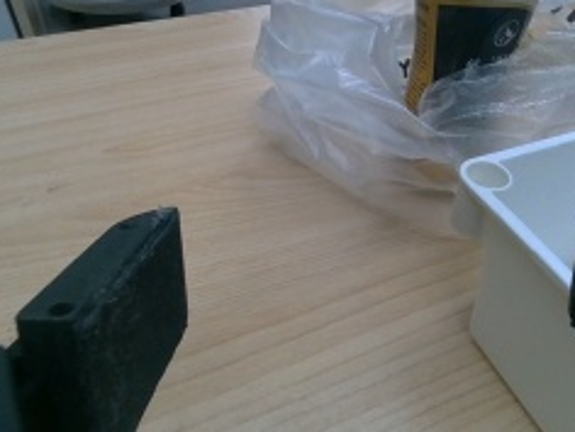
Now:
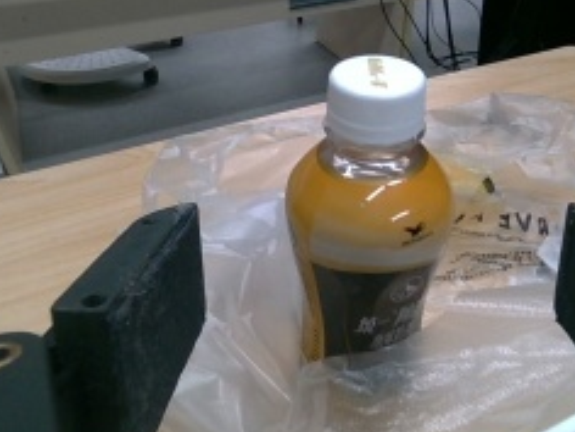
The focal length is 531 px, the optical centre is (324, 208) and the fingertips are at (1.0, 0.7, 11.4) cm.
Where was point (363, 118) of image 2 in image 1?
out of view
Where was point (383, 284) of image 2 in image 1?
[492, 22]
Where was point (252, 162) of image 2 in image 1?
out of view
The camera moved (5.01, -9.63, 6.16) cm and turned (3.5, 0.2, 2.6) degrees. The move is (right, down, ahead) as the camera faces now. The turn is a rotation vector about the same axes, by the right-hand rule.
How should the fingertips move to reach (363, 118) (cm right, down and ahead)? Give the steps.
In image 1: out of view, so can't triangulate
Estimated depth ≈ 15.3 cm
Right of the camera = (x - centre x) * depth / focal length = (363 - 324) * 15.3 / 531 = 1.1 cm
Down from the camera = (y - centre y) * depth / focal length = (118 - 208) * 15.3 / 531 = -2.6 cm
From the fingertips = (right, down, depth) - fingertips = (1.1, -2.6, 15.3) - (1.0, 0.7, 11.4) = (0.1, -3.3, 3.9) cm
Would the fingertips close on that exact spot? no
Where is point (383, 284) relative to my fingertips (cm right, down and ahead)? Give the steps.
In image 1: (492, 22)
Lens distortion: small
Without the rotation = (492, 22) rotated by (-3.5, -0.2, -2.6) degrees = (479, 51)
Parallax in y = 51 - 284 = -233 px
Pixels from centre = 51 - 208 = -157 px
Depth = (focal length * move down - pixels from centre * move ahead) / parallax = (531 * (-9.63) - (-157) * 6.16) / (-233) = (-5113.53 - (-967.12)) / (-233) = -4146.41 / (-233) = 17.8 cm
Right of the camera = (x - centre x) * depth / focal length = (383 - 324) * 17.8 / 531 = 2.0 cm
Down from the camera = (y - centre y) * depth / focal length = (284 - 208) * 17.8 / 531 = 2.5 cm
From the fingertips = (right, down, depth) - fingertips = (2.0, 2.5, 17.8) - (1.0, 0.7, 11.4) = (1.0, 1.8, 6.4) cm
Would the fingertips close on that exact spot? no
